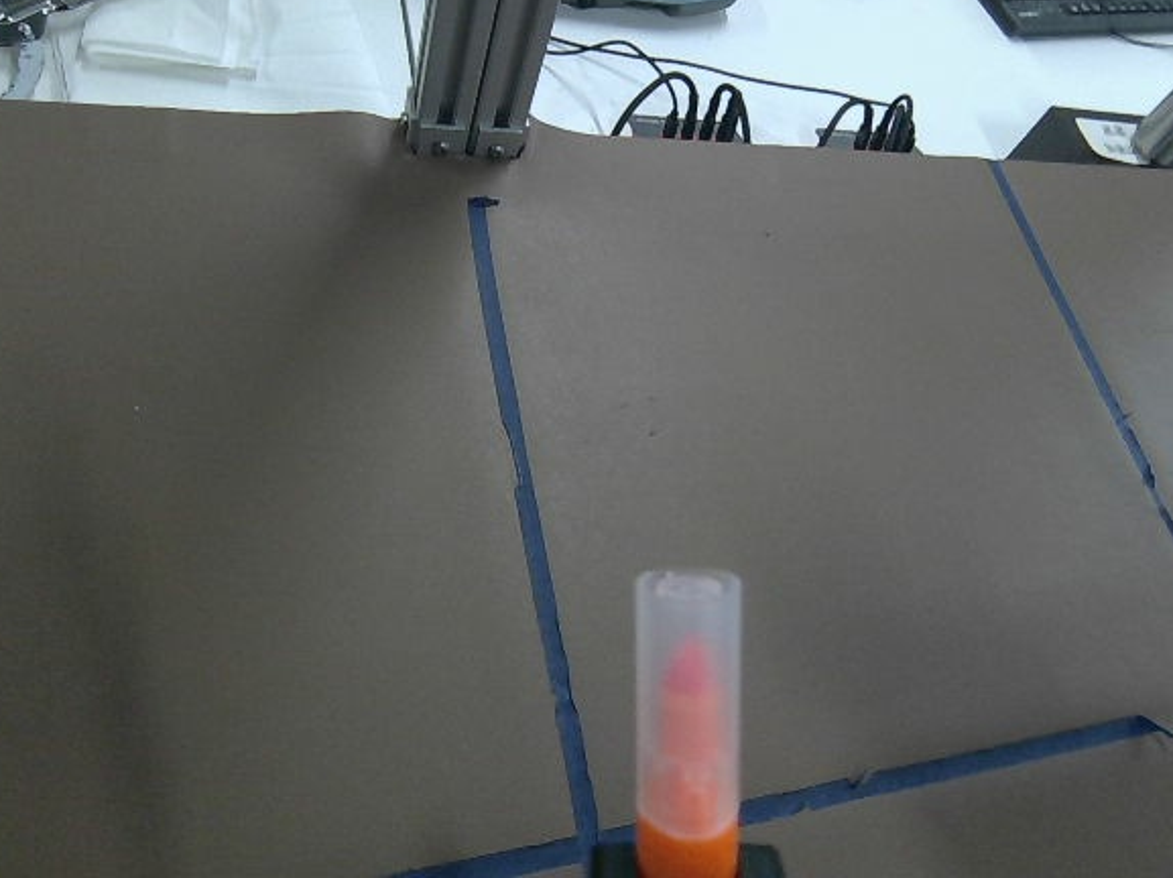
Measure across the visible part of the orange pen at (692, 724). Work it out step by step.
Actual size ≈ 1.5 cm
Edge pixels: (637, 724), (738, 724)
Apparent size = 738 − 637 = 101 px
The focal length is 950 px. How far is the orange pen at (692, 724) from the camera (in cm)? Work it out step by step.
Distance from the camera = focal length × actual size / apparent size = 950 × 1.5 / 101 = 14.1 cm
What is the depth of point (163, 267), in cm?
46.3
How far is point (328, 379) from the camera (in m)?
0.459
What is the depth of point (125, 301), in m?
0.448
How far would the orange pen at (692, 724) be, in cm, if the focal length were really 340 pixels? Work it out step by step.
Distance from the camera = focal length × actual size / apparent size = 340 × 1.5 / 101 = 5.0 cm
